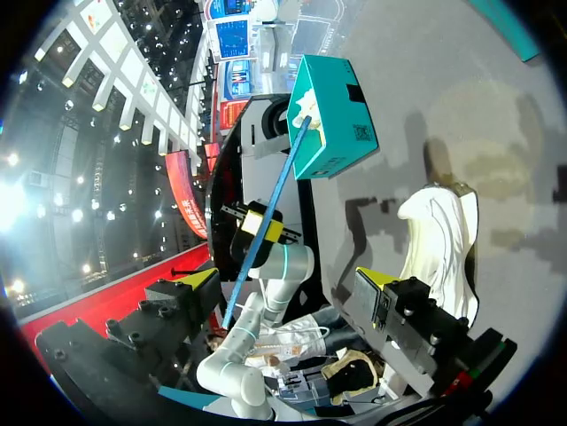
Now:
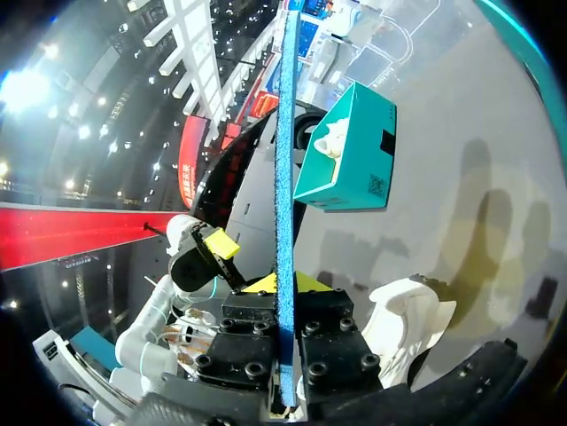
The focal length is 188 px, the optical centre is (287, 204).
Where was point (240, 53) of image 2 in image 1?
[186, 77]
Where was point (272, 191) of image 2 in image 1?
[274, 184]
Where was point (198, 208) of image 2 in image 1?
[213, 232]
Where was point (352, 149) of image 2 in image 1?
[327, 112]
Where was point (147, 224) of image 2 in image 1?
[173, 269]
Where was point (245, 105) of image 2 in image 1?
[213, 121]
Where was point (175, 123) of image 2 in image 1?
[157, 168]
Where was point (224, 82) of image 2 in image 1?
[184, 110]
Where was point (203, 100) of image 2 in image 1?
[172, 135]
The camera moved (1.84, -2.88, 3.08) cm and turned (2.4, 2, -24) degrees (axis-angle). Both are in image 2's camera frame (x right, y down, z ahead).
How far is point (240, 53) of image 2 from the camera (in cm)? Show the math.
Match in image 1: (186, 77)
Lens distortion: too large to triangulate
Depth ~ 587.6 cm
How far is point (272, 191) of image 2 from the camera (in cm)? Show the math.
Match in image 1: (274, 184)
Lens distortion: small
Corrected for the turn = (274, 184) rotated by (-2.4, -2, 24) degrees = (275, 187)
Disparity in y = 187 - 191 = -4 px, too small to triangulate
Depth ~ 268.0 cm
